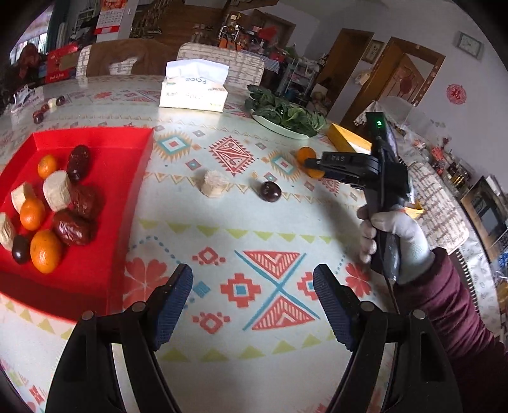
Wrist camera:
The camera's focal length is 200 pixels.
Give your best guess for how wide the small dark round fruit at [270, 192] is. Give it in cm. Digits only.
2.7
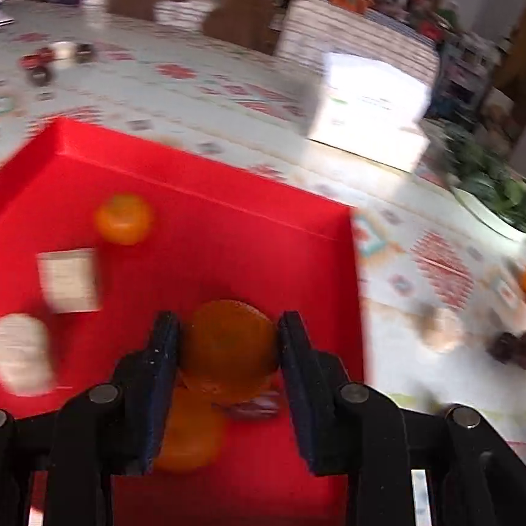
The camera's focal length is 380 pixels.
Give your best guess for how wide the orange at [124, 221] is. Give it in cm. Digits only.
3.5
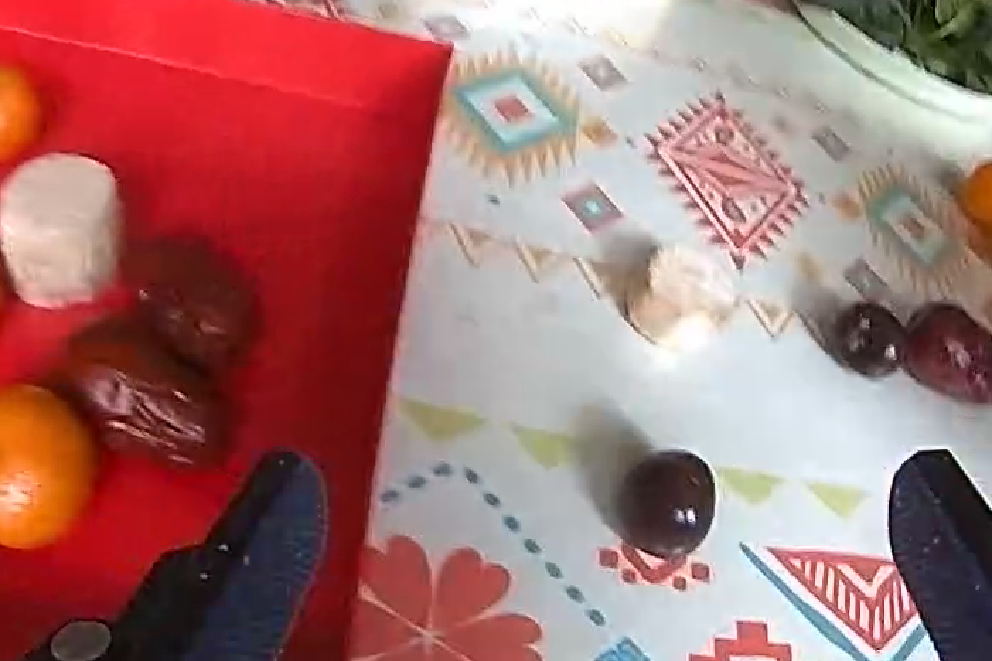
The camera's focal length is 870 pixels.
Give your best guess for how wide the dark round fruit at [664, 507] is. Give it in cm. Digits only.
2.5
